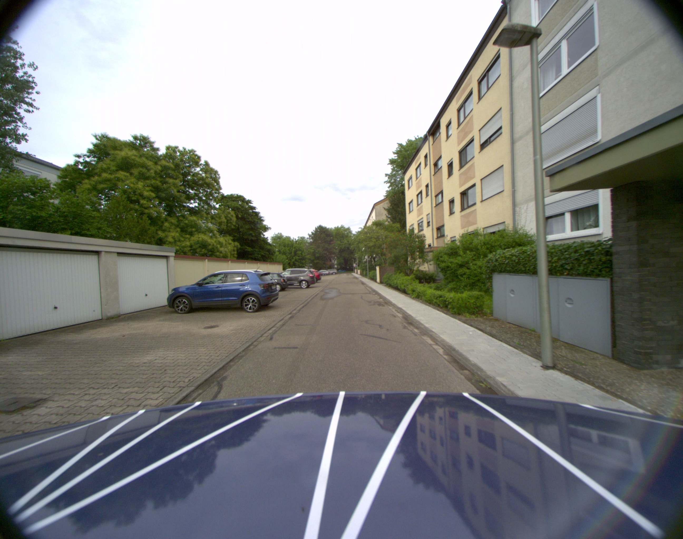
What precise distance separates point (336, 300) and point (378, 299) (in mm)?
2332

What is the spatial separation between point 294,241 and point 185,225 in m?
43.0

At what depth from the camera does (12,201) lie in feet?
32.3

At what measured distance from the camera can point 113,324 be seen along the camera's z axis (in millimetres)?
7913

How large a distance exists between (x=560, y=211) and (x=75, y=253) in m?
15.8

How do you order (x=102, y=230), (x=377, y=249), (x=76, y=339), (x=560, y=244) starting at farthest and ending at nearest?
1. (x=377, y=249)
2. (x=102, y=230)
3. (x=560, y=244)
4. (x=76, y=339)

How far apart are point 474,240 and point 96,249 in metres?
13.6

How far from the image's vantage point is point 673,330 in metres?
2.77

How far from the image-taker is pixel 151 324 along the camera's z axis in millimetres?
7958

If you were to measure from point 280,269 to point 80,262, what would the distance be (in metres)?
22.7

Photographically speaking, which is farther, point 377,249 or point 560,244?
point 377,249

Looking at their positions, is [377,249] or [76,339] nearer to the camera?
[76,339]

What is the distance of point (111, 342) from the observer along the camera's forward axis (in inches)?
234

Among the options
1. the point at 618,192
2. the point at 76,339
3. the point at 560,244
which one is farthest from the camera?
the point at 560,244

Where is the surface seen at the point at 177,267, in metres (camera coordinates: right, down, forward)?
(-8.11, -0.24, 11.74)

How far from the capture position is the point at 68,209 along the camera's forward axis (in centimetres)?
1189

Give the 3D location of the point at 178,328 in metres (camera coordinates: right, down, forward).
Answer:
(-5.01, 1.72, 7.29)

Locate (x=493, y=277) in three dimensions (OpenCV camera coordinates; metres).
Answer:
(3.58, 0.14, 5.71)

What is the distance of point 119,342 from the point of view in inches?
234

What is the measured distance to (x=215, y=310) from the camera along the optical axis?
875cm

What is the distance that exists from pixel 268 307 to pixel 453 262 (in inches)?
309

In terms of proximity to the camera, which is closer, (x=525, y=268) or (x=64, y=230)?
(x=525, y=268)

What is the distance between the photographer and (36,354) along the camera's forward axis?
5109mm
